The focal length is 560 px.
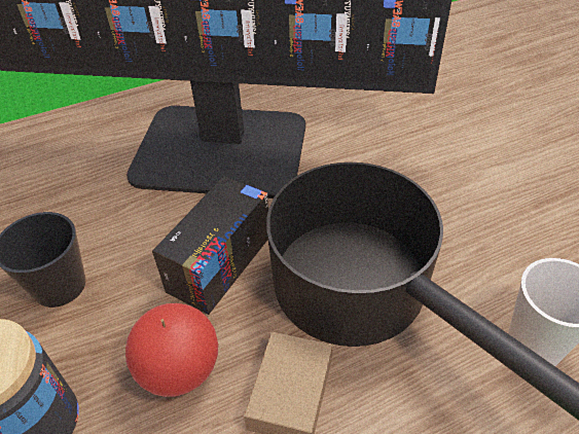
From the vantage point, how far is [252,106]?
0.827 m

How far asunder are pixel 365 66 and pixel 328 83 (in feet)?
0.162

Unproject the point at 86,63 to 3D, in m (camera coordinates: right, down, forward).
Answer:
(-0.246, -0.187, 0.677)

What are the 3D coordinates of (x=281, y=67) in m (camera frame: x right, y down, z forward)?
(-0.009, -0.174, 0.645)

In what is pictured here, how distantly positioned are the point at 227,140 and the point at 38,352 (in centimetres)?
38.9

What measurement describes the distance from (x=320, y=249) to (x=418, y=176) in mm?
178

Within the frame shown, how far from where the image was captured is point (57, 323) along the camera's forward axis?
1.908 feet

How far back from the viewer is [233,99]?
70.0cm

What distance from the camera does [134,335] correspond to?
491mm

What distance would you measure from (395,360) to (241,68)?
0.370 metres

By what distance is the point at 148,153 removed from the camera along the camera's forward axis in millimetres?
745

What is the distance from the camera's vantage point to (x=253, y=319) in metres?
0.577

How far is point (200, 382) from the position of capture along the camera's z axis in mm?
496

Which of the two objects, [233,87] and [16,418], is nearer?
[16,418]

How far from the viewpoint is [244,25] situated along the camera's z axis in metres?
0.612

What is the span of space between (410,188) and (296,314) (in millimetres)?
175

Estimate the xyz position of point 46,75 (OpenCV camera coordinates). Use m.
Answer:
(-0.927, -0.541, 2.133)

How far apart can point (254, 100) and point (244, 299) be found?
14.15 inches

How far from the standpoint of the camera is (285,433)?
1.579ft
